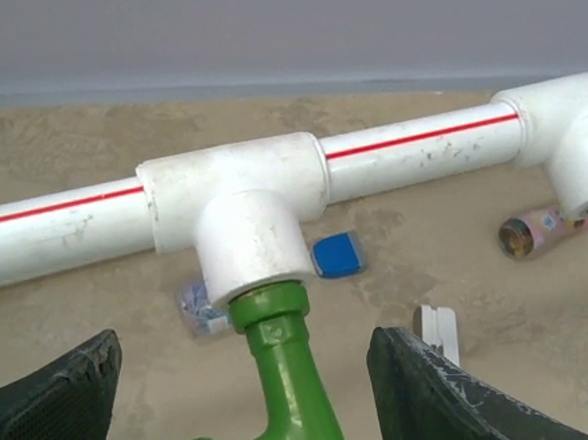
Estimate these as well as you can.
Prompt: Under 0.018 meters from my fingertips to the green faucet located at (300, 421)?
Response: No.

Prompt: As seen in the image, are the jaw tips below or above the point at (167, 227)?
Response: Below.

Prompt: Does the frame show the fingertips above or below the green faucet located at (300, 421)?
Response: Above.

